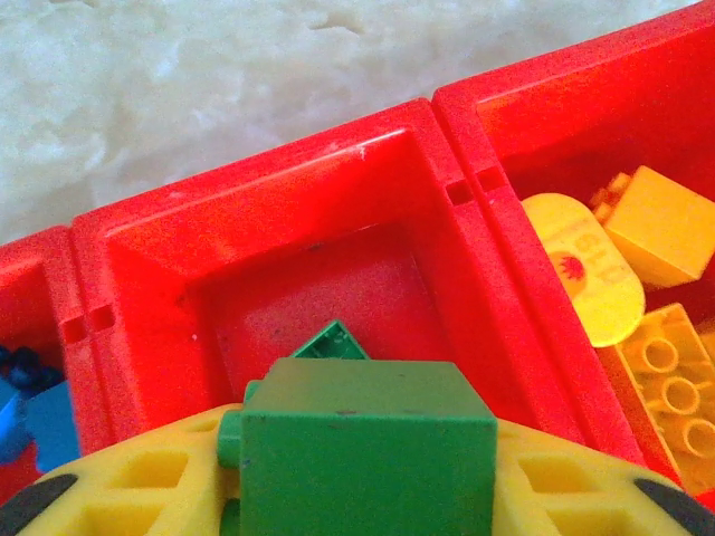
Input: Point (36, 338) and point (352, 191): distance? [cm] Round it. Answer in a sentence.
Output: A string stretched from point (36, 338) to point (352, 191) would measure 16 cm.
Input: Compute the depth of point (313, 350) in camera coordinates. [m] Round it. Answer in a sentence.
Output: Point (313, 350) has a depth from the camera of 0.18 m.
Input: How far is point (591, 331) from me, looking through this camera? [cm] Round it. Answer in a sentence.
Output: Relative to the camera, point (591, 331) sits at a depth of 16 cm.
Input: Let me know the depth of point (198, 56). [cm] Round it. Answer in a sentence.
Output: From the lens, point (198, 56) is about 24 cm away.
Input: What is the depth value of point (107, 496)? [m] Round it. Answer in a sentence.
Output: Looking through the camera, point (107, 496) is about 0.06 m away.
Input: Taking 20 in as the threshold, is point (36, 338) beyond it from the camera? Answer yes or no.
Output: No.
